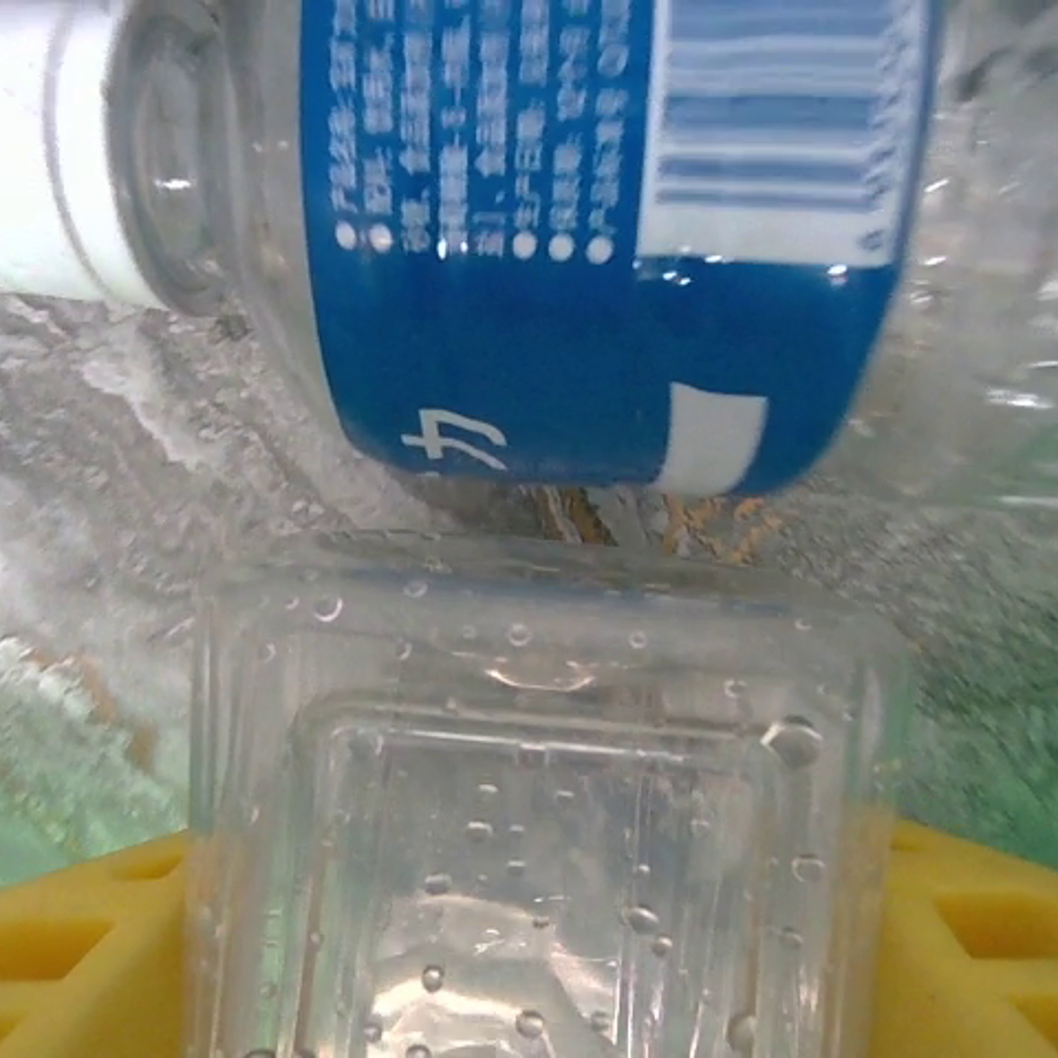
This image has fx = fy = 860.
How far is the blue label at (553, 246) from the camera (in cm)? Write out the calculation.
True size ≈ 4.2 cm
Edge pixels: (309, 246), (902, 246)
Size in the image = 902 − 309 = 593 px
Distance = focal length × true size ÷ size in the image = 860 × 4.2 ÷ 593 = 6.1 cm
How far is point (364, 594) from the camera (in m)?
0.07
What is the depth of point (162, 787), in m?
0.13
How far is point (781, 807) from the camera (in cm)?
6.6
